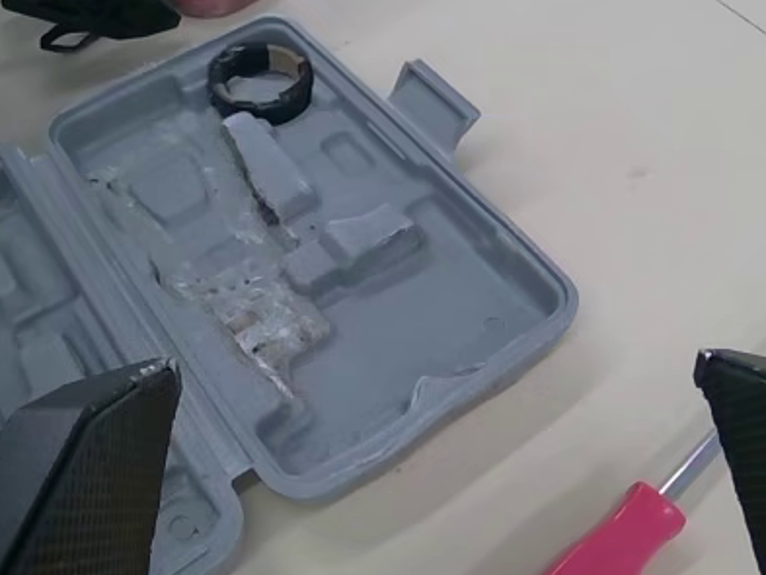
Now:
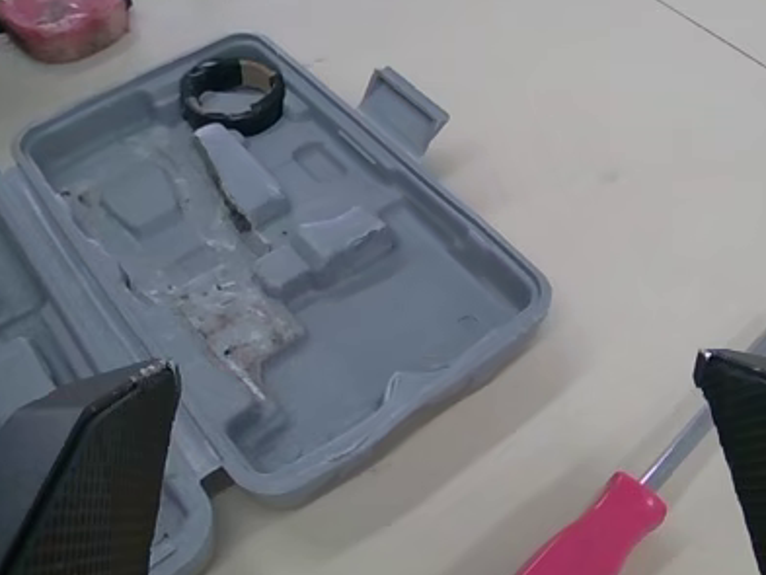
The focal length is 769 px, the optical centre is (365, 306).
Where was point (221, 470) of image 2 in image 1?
[251, 471]
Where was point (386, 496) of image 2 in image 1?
[411, 497]
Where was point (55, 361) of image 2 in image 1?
[87, 355]
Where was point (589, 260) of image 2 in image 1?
[616, 261]
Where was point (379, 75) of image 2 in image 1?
[409, 67]
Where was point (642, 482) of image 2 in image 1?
[661, 492]
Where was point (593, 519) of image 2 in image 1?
[613, 529]
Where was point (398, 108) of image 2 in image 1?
[428, 102]
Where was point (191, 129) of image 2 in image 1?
[220, 117]
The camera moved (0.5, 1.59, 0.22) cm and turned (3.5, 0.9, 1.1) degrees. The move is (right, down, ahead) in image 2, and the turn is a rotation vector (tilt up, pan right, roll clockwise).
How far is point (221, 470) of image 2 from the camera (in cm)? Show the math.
Match in image 1: (251, 471)
Lens distortion: small
With the camera's turn undone = (251, 471) rotated by (-3.5, -0.9, -1.1) degrees = (240, 524)
Shift in y = 524 - 470 = 54 px
Pixels from centre = 524 - 306 = 218 px
Depth = (focal length * move down - pixels from centre * move ahead) / shift = (769 * 1.59 - 218 * 0.22) / 54 = (1222.71 - 47.96) / 54 = 1174.75 / 54 = 21.8 cm
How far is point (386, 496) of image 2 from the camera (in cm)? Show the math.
Match in image 1: (411, 497)
Lens distortion: small
With the camera's turn undone = (411, 497) rotated by (-3.5, -0.9, -1.1) degrees = (404, 547)
Shift in y = 547 - 496 = 51 px
Pixels from centre = 547 - 306 = 241 px
Depth = (focal length * move down - pixels from centre * move ahead) / shift = (769 * 1.59 - 241 * 0.22) / 51 = (1222.71 - 53.02) / 51 = 1169.69 / 51 = 22.9 cm
